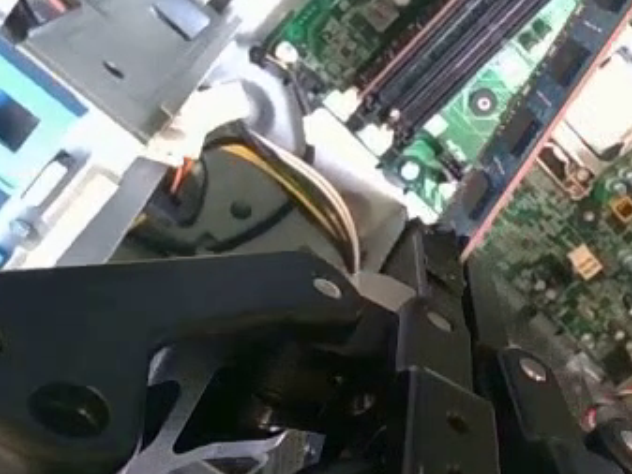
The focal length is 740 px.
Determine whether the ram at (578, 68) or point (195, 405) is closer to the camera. Point (195, 405)
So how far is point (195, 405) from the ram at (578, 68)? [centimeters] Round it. 10 cm
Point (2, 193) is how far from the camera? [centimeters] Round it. 18 cm
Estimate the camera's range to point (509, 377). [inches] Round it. 4 in
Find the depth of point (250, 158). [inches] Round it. 13 in
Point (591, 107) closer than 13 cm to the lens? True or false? False
